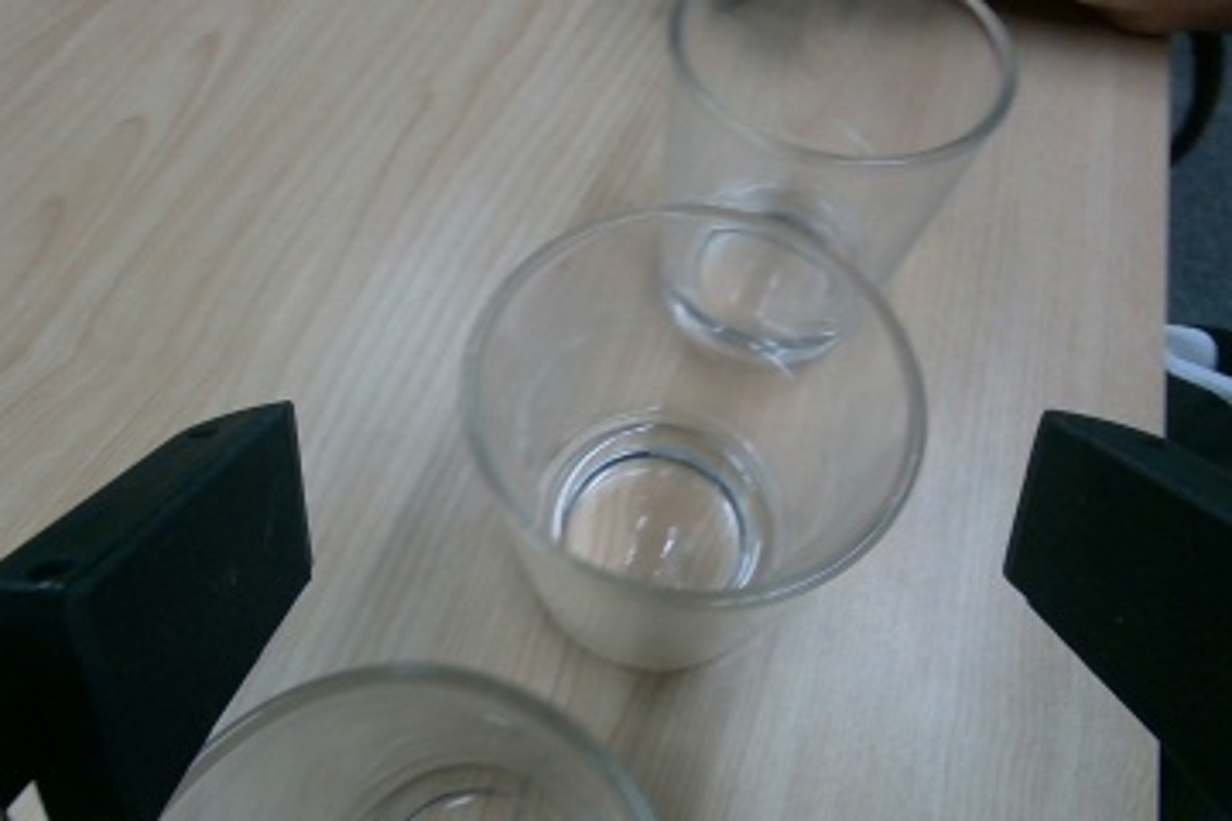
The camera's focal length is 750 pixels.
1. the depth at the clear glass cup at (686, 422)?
Approx. 20.4 centimetres
